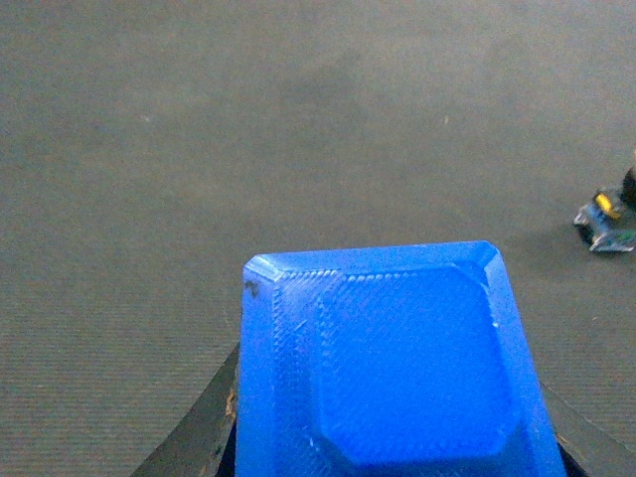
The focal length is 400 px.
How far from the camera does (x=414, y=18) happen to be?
21.15 inches

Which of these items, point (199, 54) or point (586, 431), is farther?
point (199, 54)

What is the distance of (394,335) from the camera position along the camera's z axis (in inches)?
2.48

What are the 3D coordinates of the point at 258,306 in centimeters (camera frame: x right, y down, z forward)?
(-1.1, 0.9, 6.5)

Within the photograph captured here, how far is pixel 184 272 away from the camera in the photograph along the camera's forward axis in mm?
263

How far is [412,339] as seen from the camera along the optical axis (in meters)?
0.063

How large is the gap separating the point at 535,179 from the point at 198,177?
0.909 ft

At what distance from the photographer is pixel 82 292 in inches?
9.89

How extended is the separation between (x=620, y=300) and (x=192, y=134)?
0.352 m

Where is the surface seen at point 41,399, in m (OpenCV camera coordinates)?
(-0.149, 0.080, 0.209)

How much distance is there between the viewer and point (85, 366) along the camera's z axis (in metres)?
0.222

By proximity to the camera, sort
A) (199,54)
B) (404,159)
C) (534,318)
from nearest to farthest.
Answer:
(534,318)
(404,159)
(199,54)

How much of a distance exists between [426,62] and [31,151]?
1.338 feet

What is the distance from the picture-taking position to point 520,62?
477 mm

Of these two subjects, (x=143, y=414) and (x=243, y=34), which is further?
(x=243, y=34)

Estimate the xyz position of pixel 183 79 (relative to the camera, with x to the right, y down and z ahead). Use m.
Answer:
(-0.149, -0.176, 0.415)

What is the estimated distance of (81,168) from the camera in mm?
323

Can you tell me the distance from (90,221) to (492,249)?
29.6 cm

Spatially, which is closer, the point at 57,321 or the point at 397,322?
the point at 397,322

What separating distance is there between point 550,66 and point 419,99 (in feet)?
0.626

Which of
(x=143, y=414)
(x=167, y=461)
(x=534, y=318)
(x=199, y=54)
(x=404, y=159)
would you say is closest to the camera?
(x=167, y=461)

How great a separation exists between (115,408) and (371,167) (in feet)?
0.815

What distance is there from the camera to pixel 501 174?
338 millimetres
